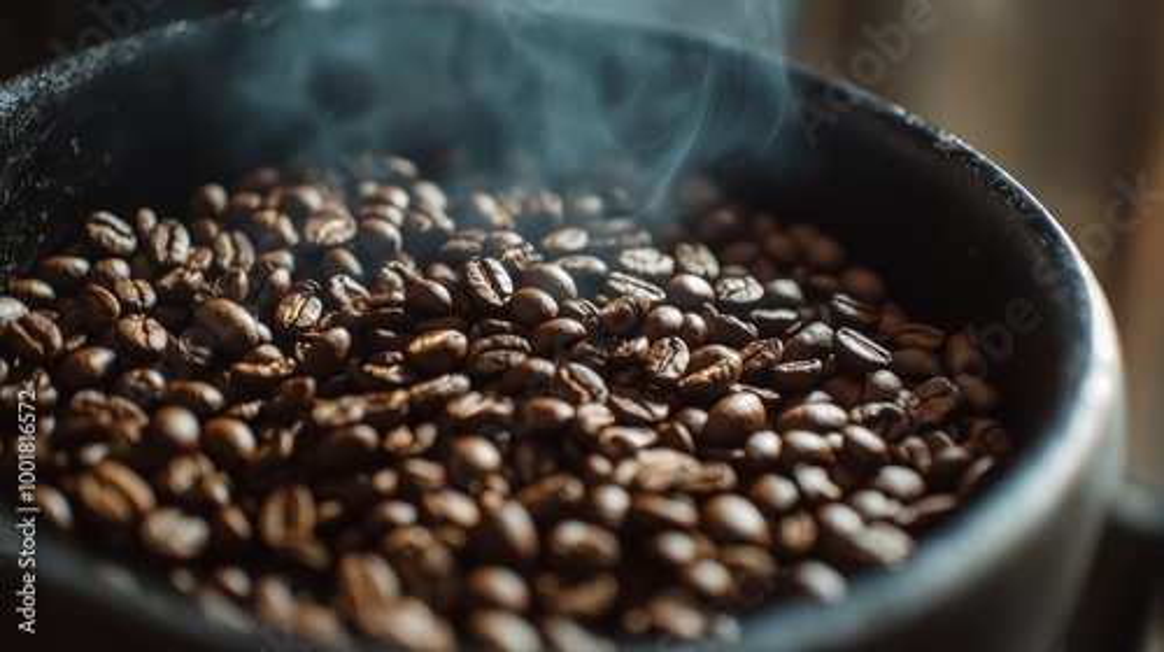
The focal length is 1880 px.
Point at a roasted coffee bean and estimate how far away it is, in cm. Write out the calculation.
Position in the image: (115, 494)
Edges: (77, 480), (152, 508)
Span in the image = √((152 − 77)² + (508 − 480)²) = 80 px
Actual span ≈ 1.1 cm
Distance from the camera = focal length × actual span ÷ span in the image = 1880 × 1.1 ÷ 80 = 25.9 cm
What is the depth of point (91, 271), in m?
0.323
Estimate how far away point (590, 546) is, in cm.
25.4
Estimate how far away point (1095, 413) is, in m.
0.251
